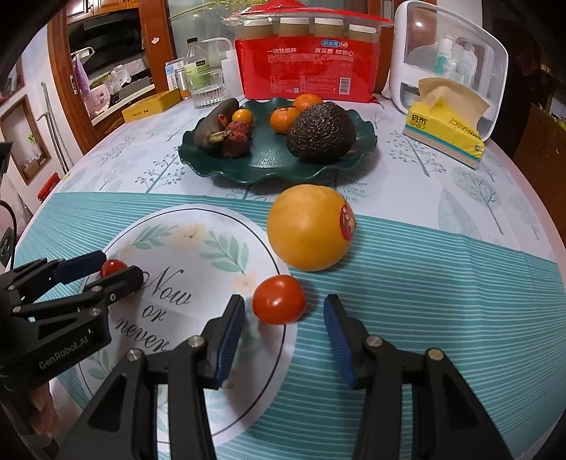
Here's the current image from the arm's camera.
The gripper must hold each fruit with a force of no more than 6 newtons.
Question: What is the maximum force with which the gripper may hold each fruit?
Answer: The maximum permitted holding force is 6 newtons.

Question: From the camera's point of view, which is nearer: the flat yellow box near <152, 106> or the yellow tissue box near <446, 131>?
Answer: yellow tissue box

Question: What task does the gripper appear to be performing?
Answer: Picking up a small round fruit

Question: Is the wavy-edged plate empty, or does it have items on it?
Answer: It has items on it

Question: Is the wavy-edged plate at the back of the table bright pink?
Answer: No, the wavy-edged plate is dark green.

